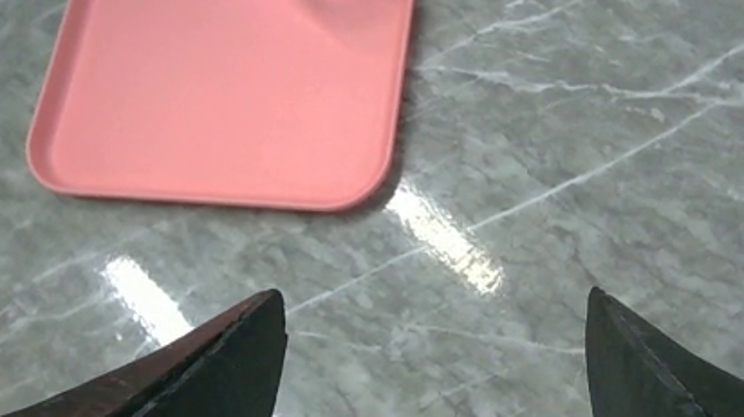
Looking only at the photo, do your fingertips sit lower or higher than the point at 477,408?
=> In the photo, the fingertips appear higher than the point at 477,408.
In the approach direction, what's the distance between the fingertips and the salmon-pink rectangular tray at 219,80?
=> 25.4cm or so.
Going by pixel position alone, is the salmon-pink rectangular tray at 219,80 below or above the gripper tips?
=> The salmon-pink rectangular tray at 219,80 appears above the gripper tips in the picture.
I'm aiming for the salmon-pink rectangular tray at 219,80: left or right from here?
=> Left, as far as I can tell.
